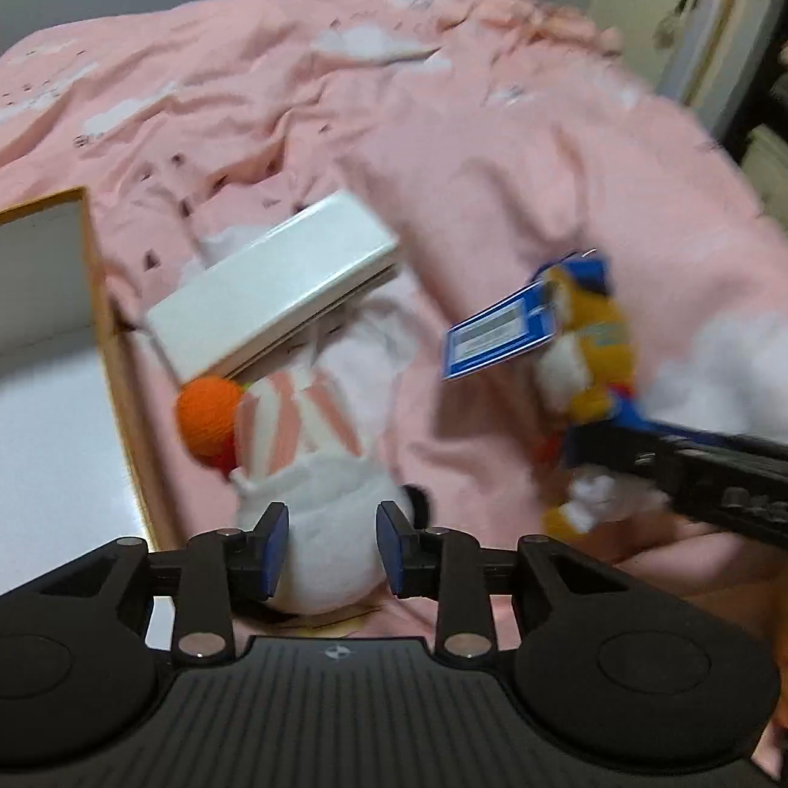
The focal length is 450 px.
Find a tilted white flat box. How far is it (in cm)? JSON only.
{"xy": [274, 300], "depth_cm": 25.4}
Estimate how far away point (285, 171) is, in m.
0.35
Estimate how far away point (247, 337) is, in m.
0.25
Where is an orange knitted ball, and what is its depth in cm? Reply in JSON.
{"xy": [208, 410], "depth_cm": 22.3}
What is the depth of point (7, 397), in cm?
24.6
